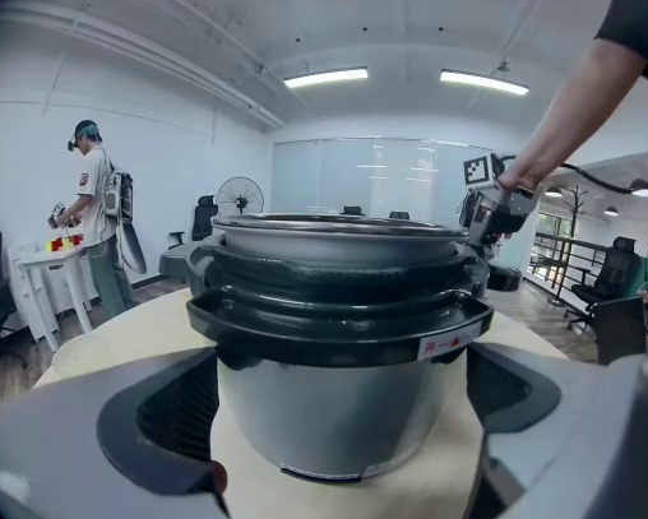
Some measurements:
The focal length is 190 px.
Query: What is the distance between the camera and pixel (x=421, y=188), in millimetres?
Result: 3117 mm
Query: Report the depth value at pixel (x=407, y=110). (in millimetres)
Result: 2817 mm
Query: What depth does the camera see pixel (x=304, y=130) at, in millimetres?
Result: 3604 mm
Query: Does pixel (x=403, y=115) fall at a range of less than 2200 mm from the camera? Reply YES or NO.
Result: NO
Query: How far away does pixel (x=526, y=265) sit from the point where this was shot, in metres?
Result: 2.519 m
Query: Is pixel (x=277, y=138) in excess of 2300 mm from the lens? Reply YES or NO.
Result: YES
